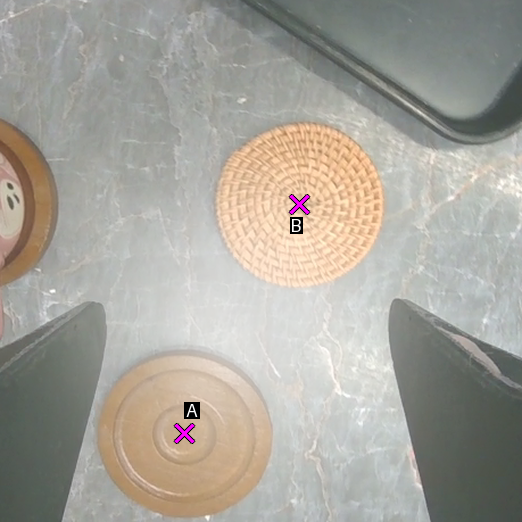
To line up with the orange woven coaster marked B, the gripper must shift right.
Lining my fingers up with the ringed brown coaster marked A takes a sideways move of 4.0 centimeters left.
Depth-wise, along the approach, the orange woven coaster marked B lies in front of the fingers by 12.6 centimeters.
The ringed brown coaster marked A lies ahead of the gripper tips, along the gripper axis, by 2.8 centimeters.
